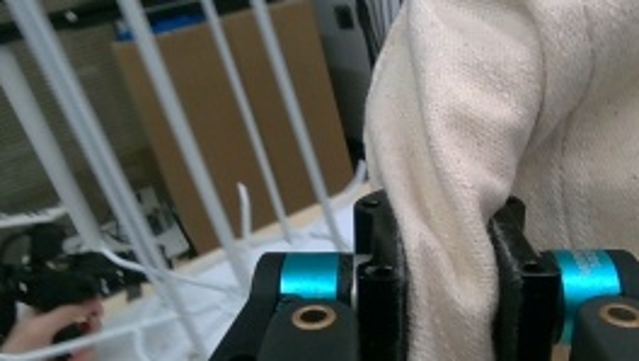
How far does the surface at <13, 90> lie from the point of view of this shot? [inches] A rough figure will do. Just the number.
88

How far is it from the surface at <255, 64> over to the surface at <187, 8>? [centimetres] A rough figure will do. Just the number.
34

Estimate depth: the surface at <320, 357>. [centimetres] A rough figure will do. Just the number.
6

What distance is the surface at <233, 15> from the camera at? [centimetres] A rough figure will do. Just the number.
219

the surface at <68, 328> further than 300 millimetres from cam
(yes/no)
yes

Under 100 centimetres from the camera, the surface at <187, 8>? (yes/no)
no

